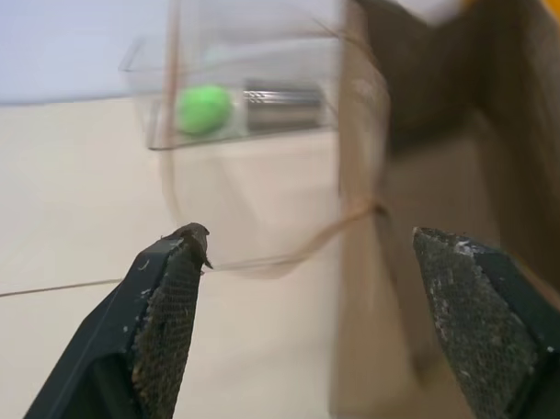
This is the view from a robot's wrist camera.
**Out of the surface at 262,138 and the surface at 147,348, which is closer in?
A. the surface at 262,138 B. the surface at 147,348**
B.

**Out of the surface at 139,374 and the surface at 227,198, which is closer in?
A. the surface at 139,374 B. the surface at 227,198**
A.

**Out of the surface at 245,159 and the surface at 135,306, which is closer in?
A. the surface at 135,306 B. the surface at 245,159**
A.

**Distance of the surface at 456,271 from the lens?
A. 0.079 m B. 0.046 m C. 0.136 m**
A.

